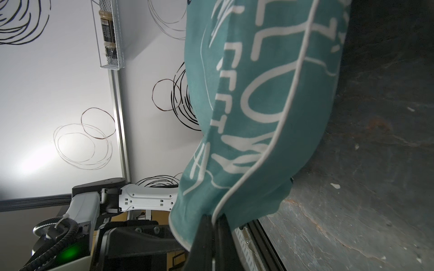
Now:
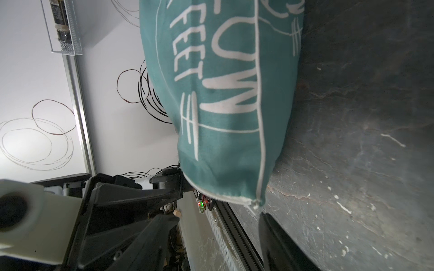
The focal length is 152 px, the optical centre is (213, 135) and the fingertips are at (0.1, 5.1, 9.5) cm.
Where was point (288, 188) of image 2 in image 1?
[350, 239]
